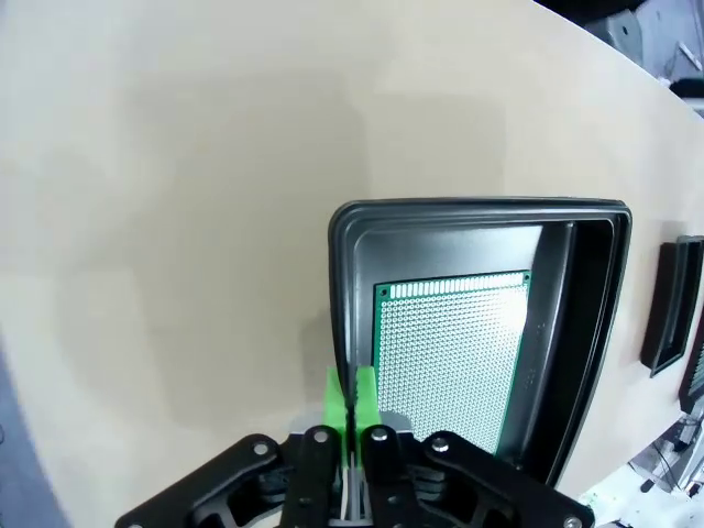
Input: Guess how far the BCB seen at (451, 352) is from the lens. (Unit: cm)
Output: 16.0
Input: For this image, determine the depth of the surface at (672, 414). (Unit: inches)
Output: 22.8
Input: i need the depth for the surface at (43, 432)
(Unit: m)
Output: 0.183
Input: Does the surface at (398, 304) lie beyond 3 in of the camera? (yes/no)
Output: Yes
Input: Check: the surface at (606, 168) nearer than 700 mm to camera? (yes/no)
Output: Yes
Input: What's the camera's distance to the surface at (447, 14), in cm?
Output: 22.8
